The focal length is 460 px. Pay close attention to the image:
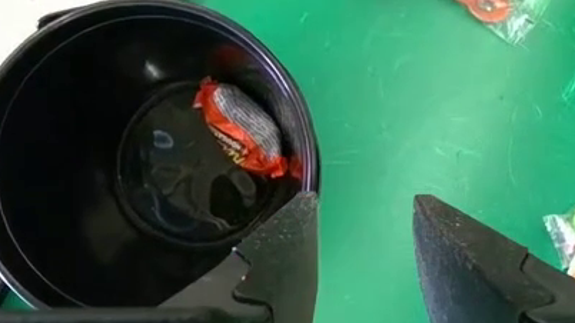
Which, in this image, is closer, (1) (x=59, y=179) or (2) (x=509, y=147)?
(1) (x=59, y=179)

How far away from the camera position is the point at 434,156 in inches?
12.29

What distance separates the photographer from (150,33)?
23.0cm

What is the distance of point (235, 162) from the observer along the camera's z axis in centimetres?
30.8

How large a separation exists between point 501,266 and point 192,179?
0.858 ft

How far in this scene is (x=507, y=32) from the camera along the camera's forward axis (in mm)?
308

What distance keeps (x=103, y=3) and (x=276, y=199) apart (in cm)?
15.6

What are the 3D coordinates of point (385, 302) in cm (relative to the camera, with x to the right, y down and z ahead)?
(6.7, 9.5, 31.5)

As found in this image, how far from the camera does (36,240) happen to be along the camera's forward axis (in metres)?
0.23

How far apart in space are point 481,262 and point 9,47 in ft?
4.37

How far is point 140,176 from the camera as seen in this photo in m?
0.32

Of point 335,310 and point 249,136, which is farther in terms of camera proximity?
point 335,310

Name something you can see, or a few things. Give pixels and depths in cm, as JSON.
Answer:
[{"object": "black cup", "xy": [136, 157], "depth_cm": 31.5}]

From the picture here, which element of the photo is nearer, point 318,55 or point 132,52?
point 132,52

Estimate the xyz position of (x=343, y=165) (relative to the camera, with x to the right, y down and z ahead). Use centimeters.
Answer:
(3.9, 0.2, 31.5)

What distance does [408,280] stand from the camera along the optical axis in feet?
1.03

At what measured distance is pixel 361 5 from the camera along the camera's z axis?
31.3cm
